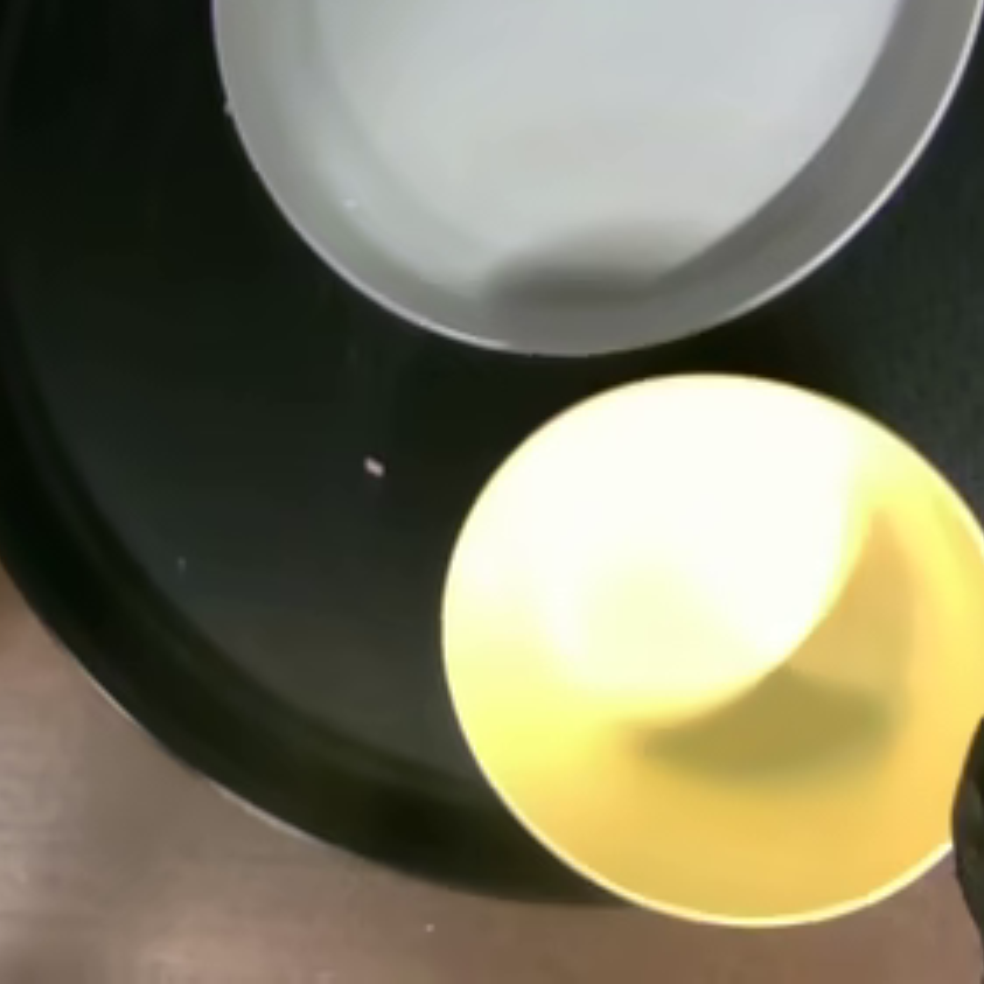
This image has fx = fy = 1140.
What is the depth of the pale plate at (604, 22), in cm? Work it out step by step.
True size: about 18.3 cm
Edge pixels: (215, 40), (971, 40)
Apparent size = 971 - 215 = 756 px
Distance from the camera = focal length * true size / apparent size = 1140 * 18.3 / 756 = 27.6 cm
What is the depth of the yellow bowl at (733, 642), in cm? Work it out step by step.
True size: about 11.7 cm
Edge pixels: (613, 891), (836, 400)
Apparent size = sqrt((836 - 613)^2 + (891 - 400)^2) = 539 px
Distance from the camera = focal length * true size / apparent size = 1140 * 11.7 / 539 = 24.7 cm
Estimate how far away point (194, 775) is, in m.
0.35
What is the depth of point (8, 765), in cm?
37.6
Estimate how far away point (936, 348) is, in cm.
26.6
